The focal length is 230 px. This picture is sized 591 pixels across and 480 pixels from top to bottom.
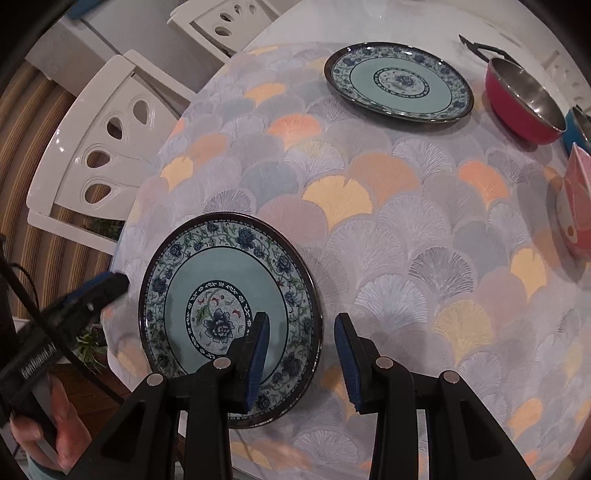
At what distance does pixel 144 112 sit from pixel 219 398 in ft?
1.564

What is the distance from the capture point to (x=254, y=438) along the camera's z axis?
0.154m

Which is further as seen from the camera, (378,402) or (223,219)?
(223,219)

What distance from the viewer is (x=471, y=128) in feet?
0.506

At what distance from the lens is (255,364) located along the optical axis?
0.082 m

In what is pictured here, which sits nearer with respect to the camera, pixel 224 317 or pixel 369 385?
pixel 369 385

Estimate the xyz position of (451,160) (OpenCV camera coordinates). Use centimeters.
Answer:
(14.0, -9.2, 15.6)

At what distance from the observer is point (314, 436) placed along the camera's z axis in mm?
143

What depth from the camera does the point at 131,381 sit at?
0.196 metres

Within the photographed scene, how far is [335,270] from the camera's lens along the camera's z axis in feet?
0.541

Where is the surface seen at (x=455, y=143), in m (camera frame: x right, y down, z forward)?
(0.151, -0.114, 0.157)

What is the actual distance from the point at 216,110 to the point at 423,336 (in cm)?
32.9

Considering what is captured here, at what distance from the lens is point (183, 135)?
23.6 cm

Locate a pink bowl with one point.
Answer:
(576, 211)

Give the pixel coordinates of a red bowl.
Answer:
(525, 103)

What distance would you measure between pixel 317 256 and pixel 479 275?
0.133 meters

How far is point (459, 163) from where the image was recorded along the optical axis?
0.154 m

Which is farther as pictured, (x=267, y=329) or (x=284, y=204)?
(x=284, y=204)

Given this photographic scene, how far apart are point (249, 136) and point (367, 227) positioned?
15.4cm
